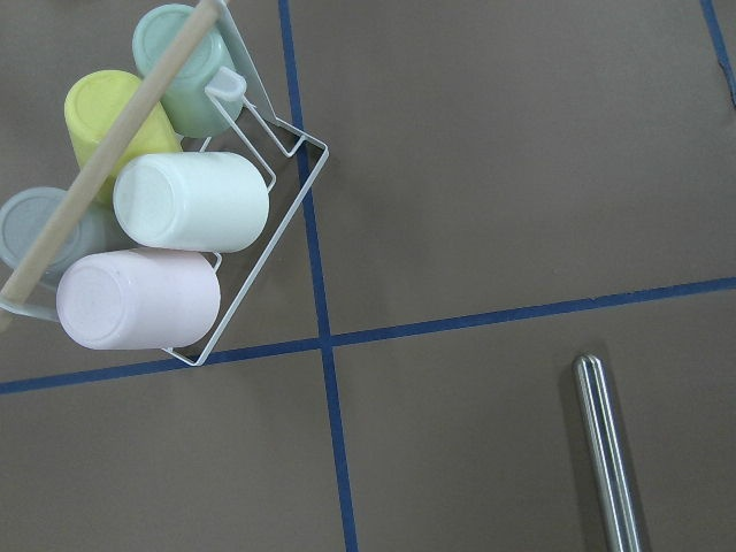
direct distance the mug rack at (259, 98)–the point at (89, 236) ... 19.2 cm.
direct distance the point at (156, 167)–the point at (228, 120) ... 7.9 cm.
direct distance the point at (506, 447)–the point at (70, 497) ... 37.0 cm.
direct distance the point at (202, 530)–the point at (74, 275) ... 24.9 cm.
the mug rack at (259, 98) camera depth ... 45.4 cm.
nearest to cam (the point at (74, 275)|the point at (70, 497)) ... The point at (74, 275).
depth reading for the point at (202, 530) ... 44.3 cm.
